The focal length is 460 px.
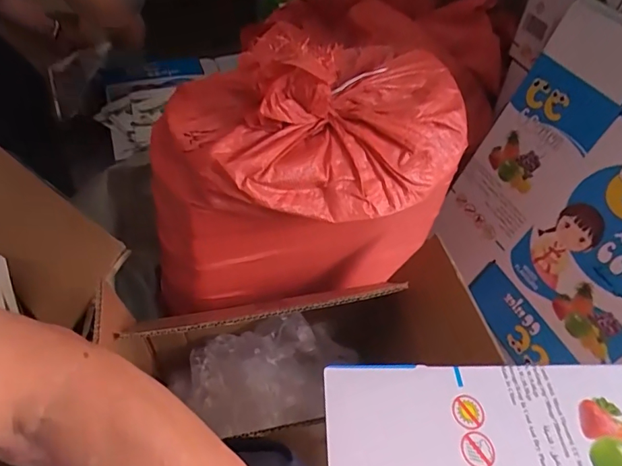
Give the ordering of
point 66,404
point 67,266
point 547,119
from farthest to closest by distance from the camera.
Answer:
1. point 547,119
2. point 67,266
3. point 66,404

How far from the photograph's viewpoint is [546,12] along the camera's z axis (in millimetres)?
1116

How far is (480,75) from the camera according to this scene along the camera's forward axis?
126.3cm

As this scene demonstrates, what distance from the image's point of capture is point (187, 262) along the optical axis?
0.658 m

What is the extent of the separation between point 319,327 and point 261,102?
39.5cm

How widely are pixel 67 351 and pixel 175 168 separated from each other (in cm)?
30.3

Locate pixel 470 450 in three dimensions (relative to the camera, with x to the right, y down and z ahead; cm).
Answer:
(15.1, 20.7, 43.6)

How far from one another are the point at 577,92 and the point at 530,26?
0.328 metres

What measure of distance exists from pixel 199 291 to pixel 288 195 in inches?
9.34

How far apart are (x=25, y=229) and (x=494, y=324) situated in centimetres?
94.2

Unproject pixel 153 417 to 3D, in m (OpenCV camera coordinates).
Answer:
(-0.102, 0.119, 0.297)

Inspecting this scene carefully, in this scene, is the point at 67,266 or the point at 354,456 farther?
the point at 67,266

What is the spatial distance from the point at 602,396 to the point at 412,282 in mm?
302

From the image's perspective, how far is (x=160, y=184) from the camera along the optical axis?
1.896 feet

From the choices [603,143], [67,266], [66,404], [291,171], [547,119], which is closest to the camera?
[66,404]

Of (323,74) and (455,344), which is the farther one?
(455,344)

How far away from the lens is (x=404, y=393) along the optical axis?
46.9 cm

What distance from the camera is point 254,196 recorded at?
0.537 metres

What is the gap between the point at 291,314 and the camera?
29.64 inches

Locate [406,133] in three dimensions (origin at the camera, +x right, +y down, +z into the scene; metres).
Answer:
(0.125, -0.131, 0.606)

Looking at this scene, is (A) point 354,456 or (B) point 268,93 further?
(B) point 268,93

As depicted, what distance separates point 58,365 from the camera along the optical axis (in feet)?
0.910

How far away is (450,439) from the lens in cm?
44.2
